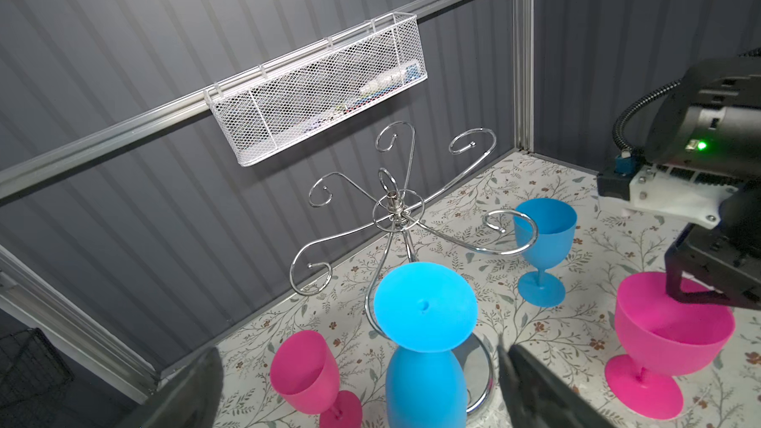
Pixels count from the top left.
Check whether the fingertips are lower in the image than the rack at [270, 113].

Yes.

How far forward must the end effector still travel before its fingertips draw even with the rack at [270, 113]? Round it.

Approximately 40 centimetres.

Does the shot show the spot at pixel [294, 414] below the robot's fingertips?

Yes.

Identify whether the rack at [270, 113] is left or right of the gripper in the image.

That's left.

